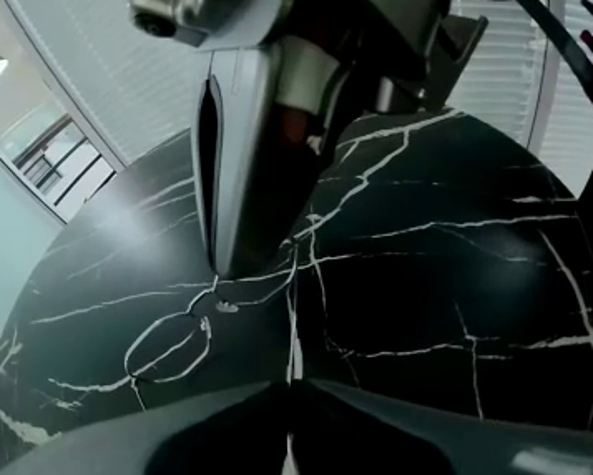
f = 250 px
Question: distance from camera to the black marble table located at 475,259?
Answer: 14 centimetres

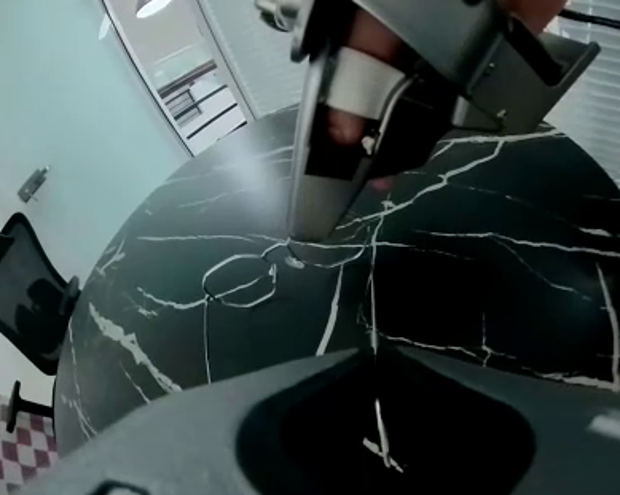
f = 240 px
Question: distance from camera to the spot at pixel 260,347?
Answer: 17 centimetres

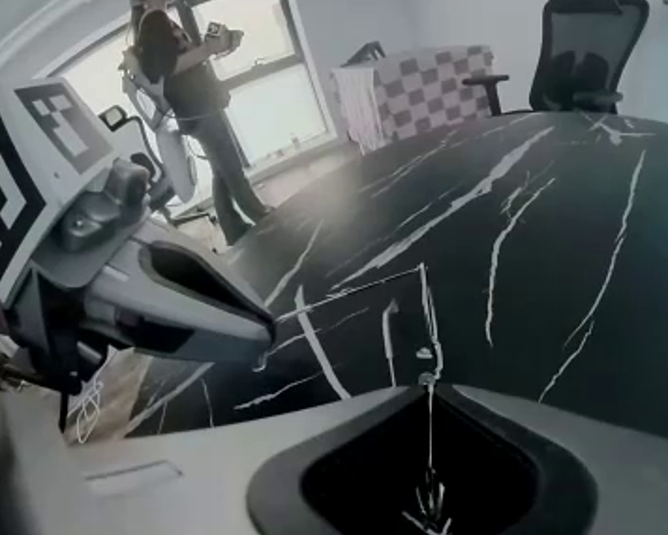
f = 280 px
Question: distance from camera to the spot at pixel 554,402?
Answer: 10 centimetres

